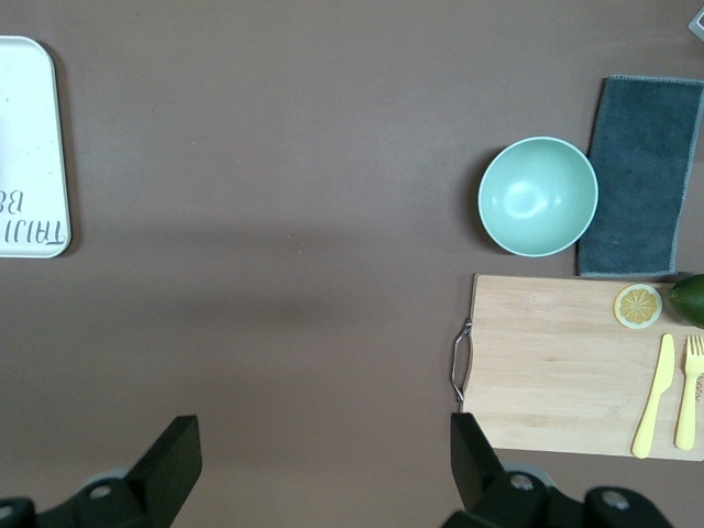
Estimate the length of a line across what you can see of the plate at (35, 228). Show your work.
Real span ≈ 26.2 cm
Edge pixels: (35, 42), (35, 256)
Span in pixels = 256 − 42 = 214 px
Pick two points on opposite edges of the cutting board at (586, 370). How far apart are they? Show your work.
Real span ≈ 23.5 cm
Edge pixels: (581, 452), (592, 279)
Span in pixels = √((592 − 581)² + (452 − 279)²) = 173 px
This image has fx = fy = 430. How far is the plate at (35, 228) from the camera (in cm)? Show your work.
Distance = focal length × real span / span in pixels = 430 × 26.2 / 214 = 52.6 cm
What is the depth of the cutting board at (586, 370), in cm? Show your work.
Distance = focal length × real span / span in pixels = 430 × 23.5 / 173 = 58.4 cm
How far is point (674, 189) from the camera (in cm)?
51.6
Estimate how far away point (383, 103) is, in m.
0.51
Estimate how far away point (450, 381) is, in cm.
56.7
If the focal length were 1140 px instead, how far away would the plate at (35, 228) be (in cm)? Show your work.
Distance = focal length × real span / span in pixels = 1140 × 26.2 / 214 = 139.6 cm
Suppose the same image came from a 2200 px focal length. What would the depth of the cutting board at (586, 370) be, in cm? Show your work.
Distance = focal length × real span / span in pixels = 2200 × 23.5 / 173 = 298.8 cm
